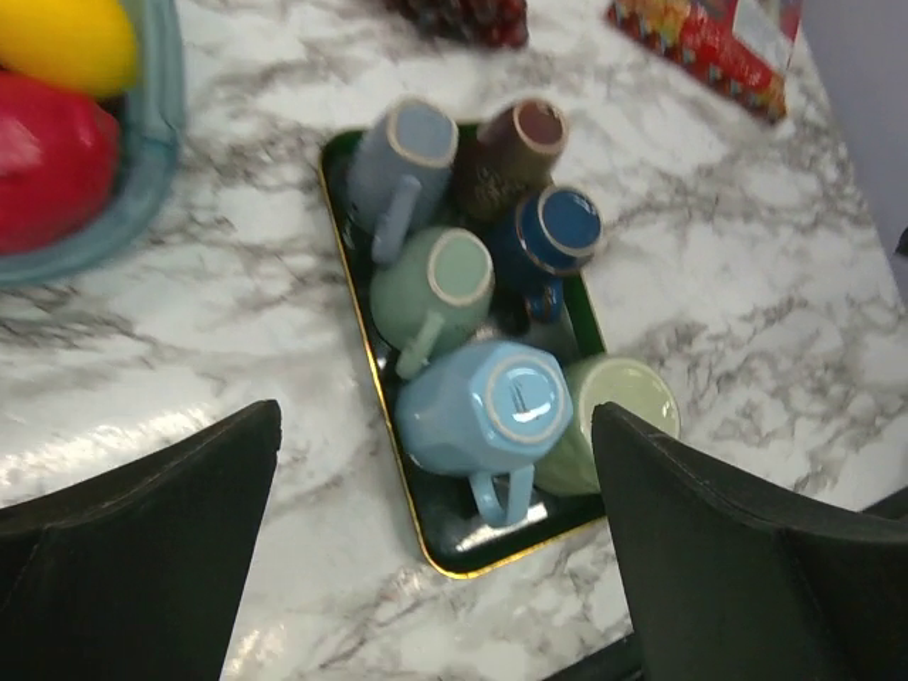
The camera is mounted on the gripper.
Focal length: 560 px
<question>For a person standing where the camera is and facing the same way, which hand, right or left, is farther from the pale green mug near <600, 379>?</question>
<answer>left</answer>
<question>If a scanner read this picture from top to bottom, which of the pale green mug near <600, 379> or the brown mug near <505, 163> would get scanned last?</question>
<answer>the pale green mug</answer>
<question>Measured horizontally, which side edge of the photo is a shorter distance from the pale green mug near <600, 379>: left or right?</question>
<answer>right</answer>
